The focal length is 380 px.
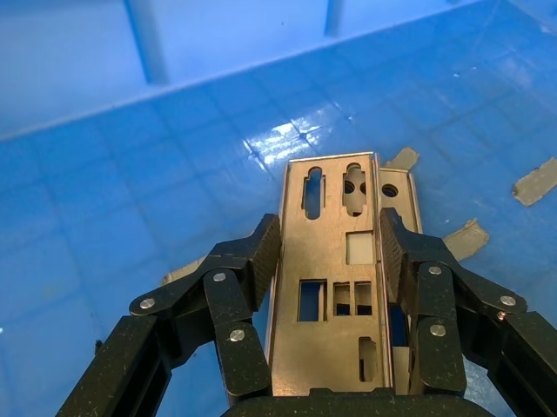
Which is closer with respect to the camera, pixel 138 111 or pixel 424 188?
pixel 424 188

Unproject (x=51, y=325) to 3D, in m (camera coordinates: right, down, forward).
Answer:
(-0.119, 0.062, 0.205)

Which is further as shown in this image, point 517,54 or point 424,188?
point 517,54

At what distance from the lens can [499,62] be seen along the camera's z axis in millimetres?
367

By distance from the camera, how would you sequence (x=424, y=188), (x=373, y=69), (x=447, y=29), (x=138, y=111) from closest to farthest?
(x=424, y=188) → (x=138, y=111) → (x=373, y=69) → (x=447, y=29)

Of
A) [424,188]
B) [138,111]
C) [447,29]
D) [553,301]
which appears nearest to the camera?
[553,301]

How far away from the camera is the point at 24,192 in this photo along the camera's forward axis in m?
0.26

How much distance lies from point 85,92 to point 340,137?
19.4 cm

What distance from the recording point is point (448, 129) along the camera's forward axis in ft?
1.00

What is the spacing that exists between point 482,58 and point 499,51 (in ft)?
0.09

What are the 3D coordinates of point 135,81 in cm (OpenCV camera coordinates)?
(-11.1, -9.9, 30.2)

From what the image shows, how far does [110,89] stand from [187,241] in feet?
0.48

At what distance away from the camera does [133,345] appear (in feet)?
0.31

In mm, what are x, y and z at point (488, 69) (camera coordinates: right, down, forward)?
(206, -136, 358)

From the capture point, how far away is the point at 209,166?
274mm

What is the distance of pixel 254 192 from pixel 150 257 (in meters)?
0.08

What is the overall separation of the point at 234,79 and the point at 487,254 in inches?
9.63

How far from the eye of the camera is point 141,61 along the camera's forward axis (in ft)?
0.96

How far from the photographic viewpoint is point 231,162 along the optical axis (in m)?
0.28

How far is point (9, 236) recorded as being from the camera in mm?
238

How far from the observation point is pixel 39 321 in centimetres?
20.7

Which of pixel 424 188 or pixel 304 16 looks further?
pixel 304 16

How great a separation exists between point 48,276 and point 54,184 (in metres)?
0.07
